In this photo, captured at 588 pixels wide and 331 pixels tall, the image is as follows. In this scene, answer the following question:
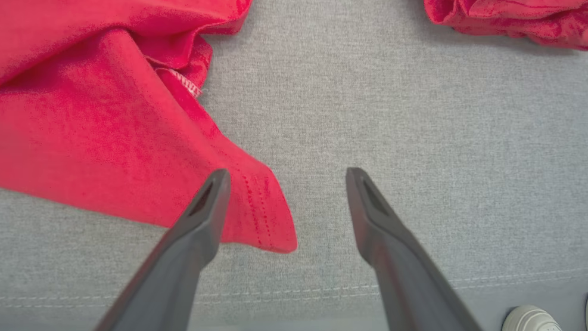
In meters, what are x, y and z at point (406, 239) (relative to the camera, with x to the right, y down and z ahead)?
(0.029, 0.019, 0.078)

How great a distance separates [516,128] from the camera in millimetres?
221

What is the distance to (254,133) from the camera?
7.30 inches

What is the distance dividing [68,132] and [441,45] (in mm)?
250

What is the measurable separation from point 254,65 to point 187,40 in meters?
0.05

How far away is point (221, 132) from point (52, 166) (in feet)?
0.30

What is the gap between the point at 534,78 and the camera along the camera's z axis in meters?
0.23

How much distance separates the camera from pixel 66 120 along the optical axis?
0.14 m

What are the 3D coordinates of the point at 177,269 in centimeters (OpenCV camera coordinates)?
(-2.8, 2.5, 6.9)

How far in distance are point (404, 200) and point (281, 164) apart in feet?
0.28

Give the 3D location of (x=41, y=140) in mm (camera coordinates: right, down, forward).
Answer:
(-131, -13, 141)

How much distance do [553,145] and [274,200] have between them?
21.7 cm

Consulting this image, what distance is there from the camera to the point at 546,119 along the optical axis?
22.7cm

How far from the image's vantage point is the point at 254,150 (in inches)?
7.24

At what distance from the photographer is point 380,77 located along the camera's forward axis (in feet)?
0.68

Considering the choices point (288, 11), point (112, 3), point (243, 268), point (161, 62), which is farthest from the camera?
point (288, 11)

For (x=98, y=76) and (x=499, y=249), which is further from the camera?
(x=499, y=249)

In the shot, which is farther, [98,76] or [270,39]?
[270,39]

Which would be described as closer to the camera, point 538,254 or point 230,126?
point 230,126

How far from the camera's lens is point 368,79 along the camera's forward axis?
20.5 cm

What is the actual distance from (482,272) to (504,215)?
0.139 ft

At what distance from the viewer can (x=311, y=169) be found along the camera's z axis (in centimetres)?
19.0

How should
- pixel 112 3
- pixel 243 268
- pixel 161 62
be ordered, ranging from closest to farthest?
pixel 112 3, pixel 161 62, pixel 243 268
